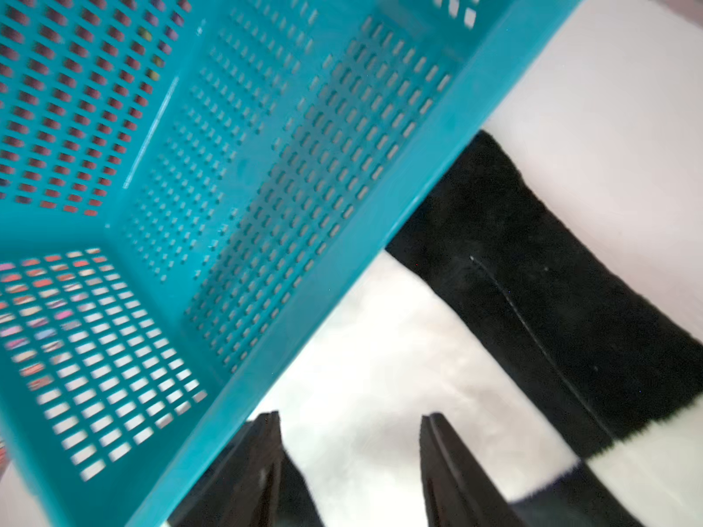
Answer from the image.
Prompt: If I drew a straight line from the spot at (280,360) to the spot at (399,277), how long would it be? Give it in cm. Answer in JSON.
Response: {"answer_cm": 10.7}

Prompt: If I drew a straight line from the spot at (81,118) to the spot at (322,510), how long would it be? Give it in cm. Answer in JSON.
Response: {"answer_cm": 32.7}

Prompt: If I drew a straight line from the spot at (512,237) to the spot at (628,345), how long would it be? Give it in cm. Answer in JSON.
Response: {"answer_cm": 7.8}

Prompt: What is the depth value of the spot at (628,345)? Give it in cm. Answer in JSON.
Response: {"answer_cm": 14.9}

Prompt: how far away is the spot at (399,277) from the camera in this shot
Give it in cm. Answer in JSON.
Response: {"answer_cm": 19.2}

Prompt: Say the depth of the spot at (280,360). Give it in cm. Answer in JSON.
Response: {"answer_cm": 10.4}

